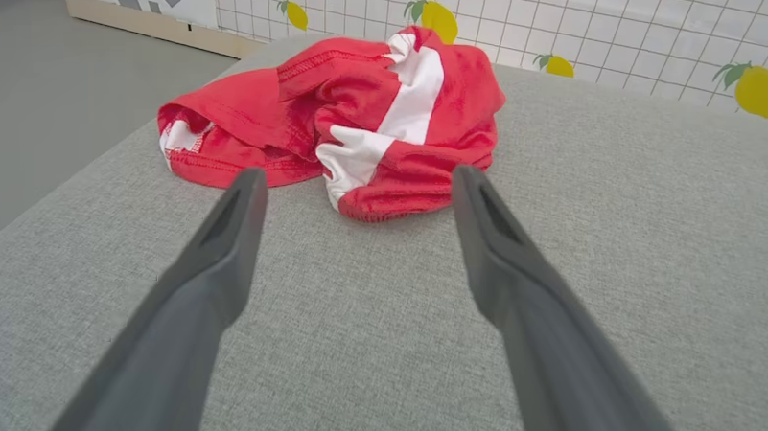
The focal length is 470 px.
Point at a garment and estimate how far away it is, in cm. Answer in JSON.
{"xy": [368, 116], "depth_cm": 27.3}
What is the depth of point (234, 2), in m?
1.184
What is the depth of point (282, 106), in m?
0.338
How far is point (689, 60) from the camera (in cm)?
84.1
